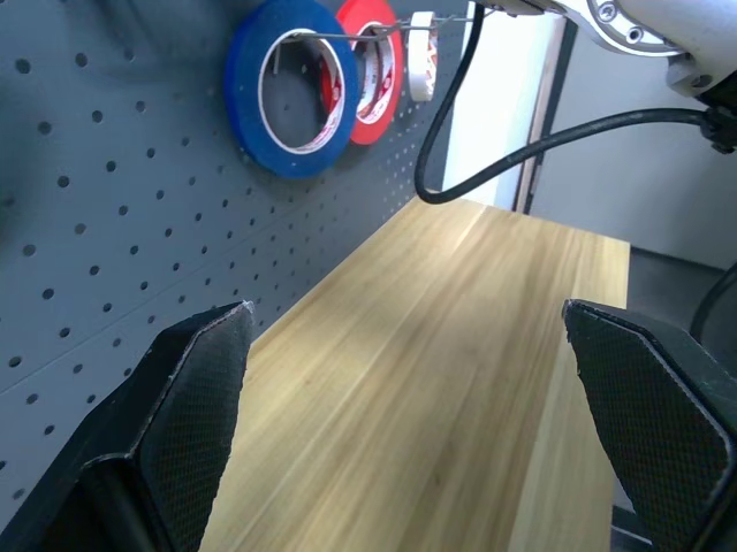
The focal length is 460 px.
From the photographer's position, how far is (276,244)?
381mm

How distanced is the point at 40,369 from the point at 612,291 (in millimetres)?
501

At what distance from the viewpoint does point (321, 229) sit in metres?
0.441

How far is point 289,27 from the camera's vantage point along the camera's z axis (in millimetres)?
284

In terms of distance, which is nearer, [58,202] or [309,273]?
[58,202]

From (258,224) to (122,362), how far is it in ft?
0.443

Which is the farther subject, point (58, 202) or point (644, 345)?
point (58, 202)

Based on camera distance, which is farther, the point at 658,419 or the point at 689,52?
the point at 689,52

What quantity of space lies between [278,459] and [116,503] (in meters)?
0.250

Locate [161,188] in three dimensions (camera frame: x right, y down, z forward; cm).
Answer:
(-11.7, -5.2, 25.8)

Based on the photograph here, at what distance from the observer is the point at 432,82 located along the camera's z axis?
487 millimetres

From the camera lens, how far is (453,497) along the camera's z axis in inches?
10.77

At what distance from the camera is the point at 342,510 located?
0.868 feet

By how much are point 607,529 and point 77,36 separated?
0.369 metres

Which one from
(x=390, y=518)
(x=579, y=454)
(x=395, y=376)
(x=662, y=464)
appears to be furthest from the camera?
(x=395, y=376)

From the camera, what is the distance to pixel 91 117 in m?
0.211

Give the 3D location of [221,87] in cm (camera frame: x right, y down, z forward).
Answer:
(-8.8, -11.5, 27.3)

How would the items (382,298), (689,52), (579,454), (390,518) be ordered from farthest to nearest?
(382,298) > (579,454) > (390,518) > (689,52)

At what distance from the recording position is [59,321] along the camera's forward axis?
230mm

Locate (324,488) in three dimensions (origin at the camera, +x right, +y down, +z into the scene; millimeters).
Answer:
(-26, 127, 275)

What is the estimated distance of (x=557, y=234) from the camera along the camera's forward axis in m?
0.599

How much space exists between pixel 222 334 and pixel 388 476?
231mm

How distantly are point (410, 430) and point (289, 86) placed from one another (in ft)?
0.836
